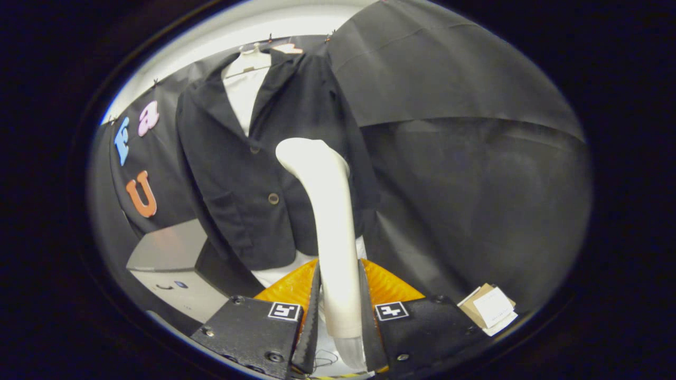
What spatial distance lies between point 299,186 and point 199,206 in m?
0.27

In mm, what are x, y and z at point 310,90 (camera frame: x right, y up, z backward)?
(-73, 262, -309)

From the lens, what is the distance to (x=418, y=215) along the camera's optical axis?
2.138ft

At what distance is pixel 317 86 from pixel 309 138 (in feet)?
0.49

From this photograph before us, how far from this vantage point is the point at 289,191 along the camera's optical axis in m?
0.34

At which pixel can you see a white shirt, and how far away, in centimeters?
(244, 87), 25.4 centimeters

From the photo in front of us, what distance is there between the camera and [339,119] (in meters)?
0.36

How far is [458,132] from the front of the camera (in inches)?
13.66

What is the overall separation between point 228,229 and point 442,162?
1.973ft

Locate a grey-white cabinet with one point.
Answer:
(174, 268)

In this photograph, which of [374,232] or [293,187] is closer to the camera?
[293,187]

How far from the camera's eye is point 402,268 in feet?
2.99

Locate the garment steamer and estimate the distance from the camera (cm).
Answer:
[330, 221], 12.8 cm

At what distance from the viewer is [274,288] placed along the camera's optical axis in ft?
0.28

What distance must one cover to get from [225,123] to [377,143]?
0.57m

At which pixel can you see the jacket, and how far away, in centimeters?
[264, 169], 31.3 centimeters

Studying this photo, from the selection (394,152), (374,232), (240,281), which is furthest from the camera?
(374,232)

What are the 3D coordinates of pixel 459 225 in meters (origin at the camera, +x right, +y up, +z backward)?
(0.396, -0.126, -0.469)

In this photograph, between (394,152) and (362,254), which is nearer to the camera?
(362,254)

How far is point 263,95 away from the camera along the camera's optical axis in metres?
0.26

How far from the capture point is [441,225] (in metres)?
0.55
